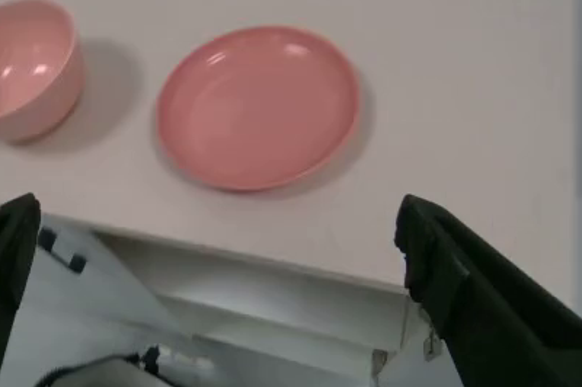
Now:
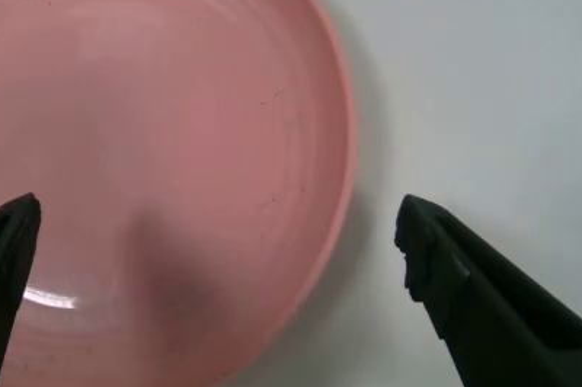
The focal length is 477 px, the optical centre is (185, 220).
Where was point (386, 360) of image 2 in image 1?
[372, 166]
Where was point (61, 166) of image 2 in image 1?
[245, 116]
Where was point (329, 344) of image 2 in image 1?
[351, 162]
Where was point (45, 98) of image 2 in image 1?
[238, 94]
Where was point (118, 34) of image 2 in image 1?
[268, 71]
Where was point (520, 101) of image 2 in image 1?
[419, 87]
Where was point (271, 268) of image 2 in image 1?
[329, 138]
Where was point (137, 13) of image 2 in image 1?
[275, 63]
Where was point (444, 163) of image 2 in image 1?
[392, 107]
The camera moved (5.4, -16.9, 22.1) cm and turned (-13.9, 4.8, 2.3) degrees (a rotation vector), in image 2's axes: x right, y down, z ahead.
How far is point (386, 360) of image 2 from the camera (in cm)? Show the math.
Same point in image 1: (372, 166)
Lens distortion: small
Corrected for the turn = (372, 166) rotated by (13.9, -4.8, -2.3) degrees = (332, 39)
Parallax in y = 39 - 360 = -321 px
Pixels from centre = 39 - 220 = -181 px
Depth = (focal length * move down - pixels from centre * move ahead) / parallax = (477 * (-16.9) - (-181) * 22.1) / (-321) = (-8061.3 - (-4000.1)) / (-321) = -4061.2 / (-321) = 12.7 cm
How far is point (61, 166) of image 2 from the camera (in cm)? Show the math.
Same point in image 1: (245, 116)
Lens distortion: small
Corrected for the turn = (245, 116) rotated by (13.9, -4.8, -2.3) degrees = (201, -15)
Parallax in y = -15 - 166 = -181 px
Pixels from centre = -15 - 220 = -235 px
Depth = (focal length * move down - pixels from centre * move ahead) / parallax = (477 * (-16.9) - (-235) * 22.1) / (-181) = (-8061.3 - (-5193.5)) / (-181) = -2867.8 / (-181) = 15.8 cm
